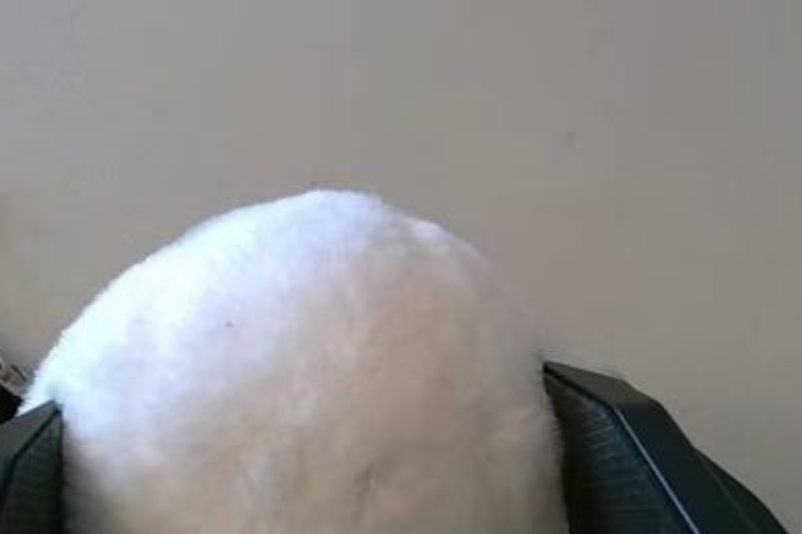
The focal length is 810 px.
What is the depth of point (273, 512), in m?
0.113
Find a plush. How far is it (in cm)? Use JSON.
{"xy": [306, 469], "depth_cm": 11.4}
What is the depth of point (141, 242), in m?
0.197
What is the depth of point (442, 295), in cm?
12.6
